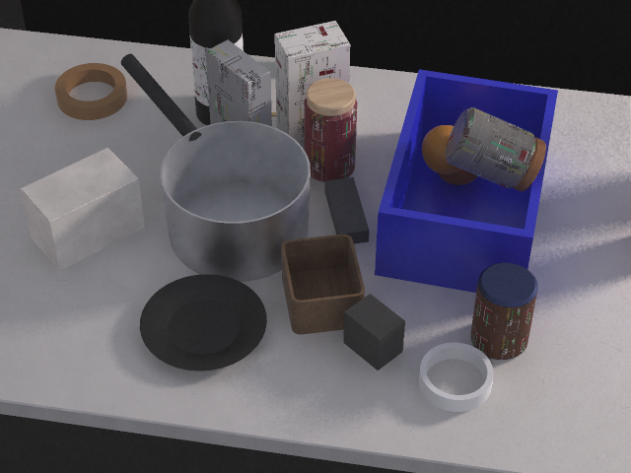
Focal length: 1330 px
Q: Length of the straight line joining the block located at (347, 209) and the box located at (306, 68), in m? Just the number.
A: 0.21
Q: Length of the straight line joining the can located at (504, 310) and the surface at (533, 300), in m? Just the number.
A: 0.04
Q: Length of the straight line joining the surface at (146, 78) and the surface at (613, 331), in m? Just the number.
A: 0.73
